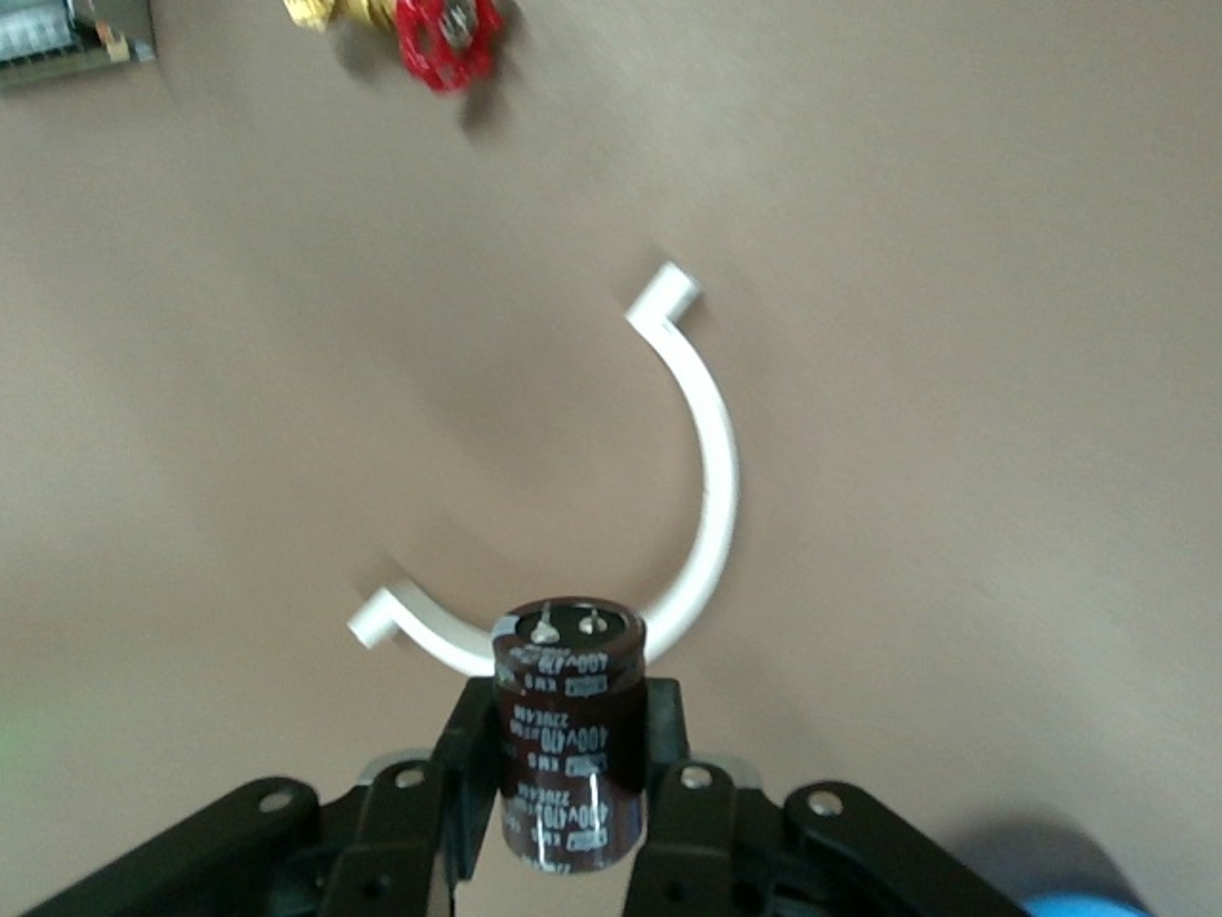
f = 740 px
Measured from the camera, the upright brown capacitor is 13 cm away.
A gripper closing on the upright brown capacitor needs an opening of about 3 cm.
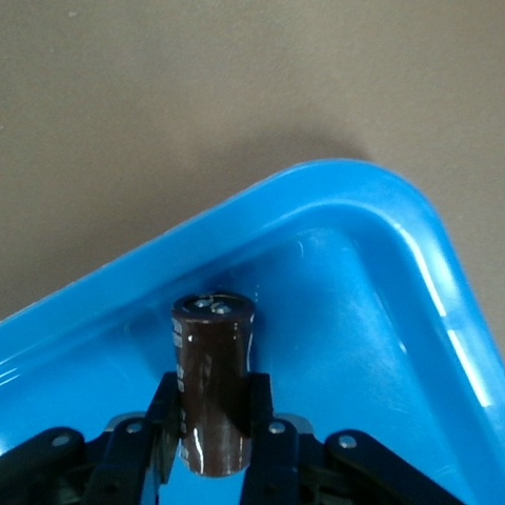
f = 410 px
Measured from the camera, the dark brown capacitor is 13 cm away.
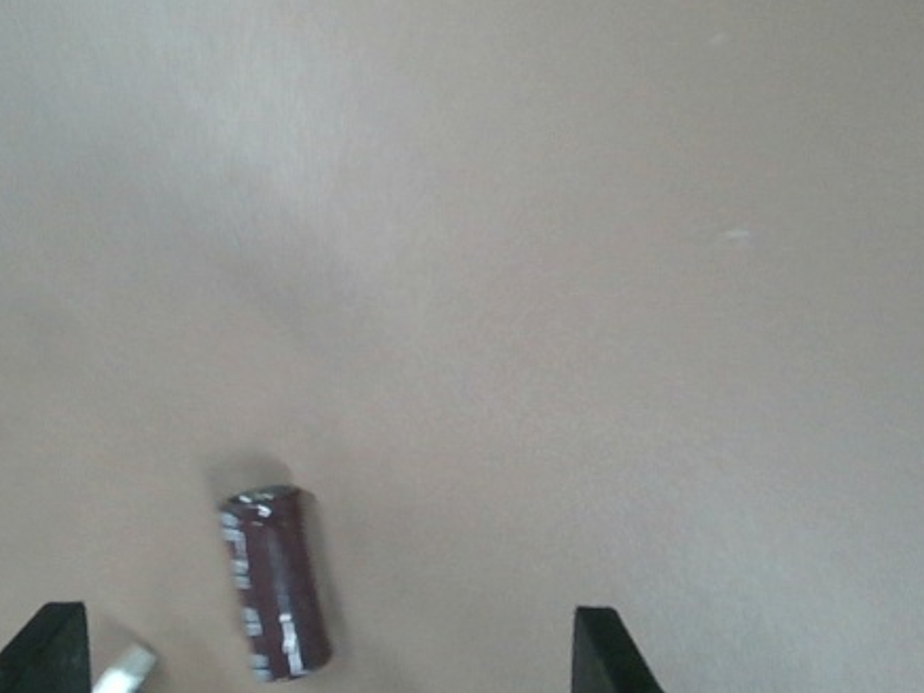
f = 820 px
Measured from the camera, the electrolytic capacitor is 28 cm away.
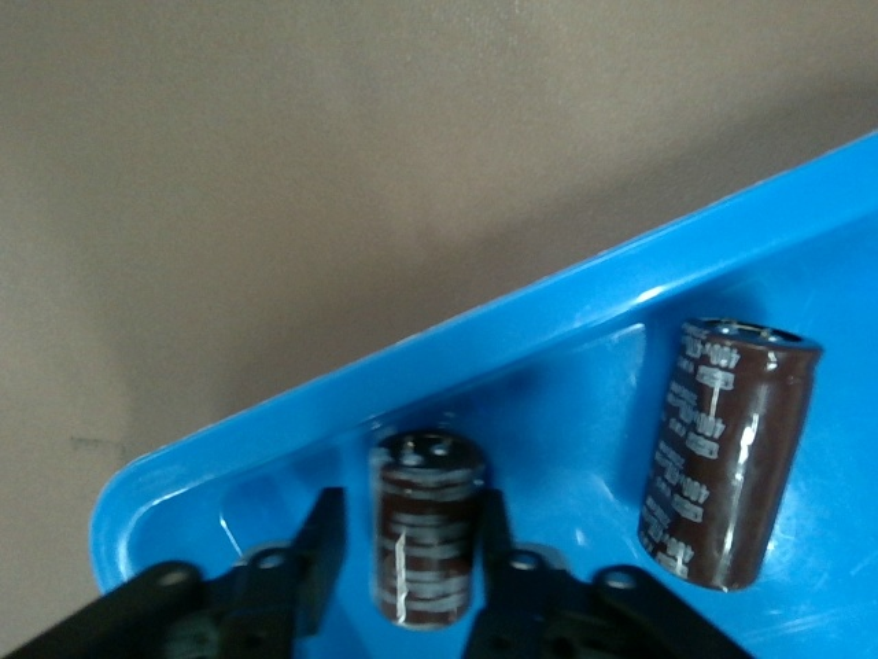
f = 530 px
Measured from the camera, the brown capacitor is 13 cm away.
